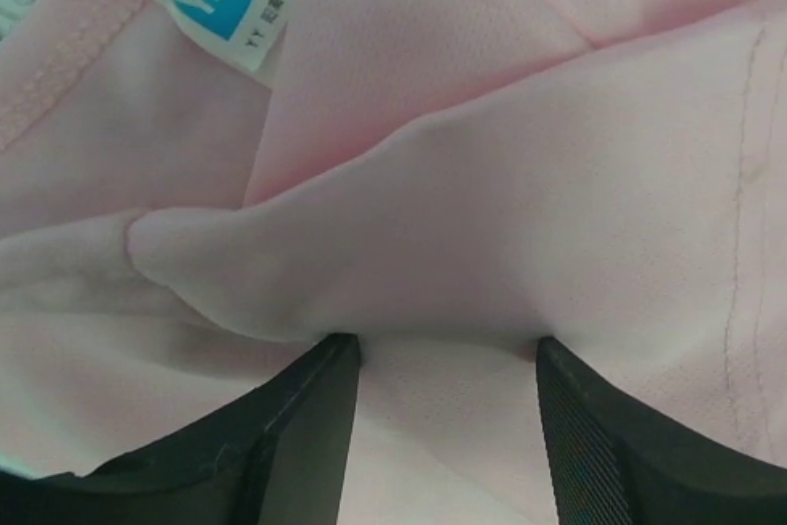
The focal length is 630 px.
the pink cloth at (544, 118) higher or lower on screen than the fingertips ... higher
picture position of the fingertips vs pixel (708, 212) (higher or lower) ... lower
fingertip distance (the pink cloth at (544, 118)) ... 2.3 in
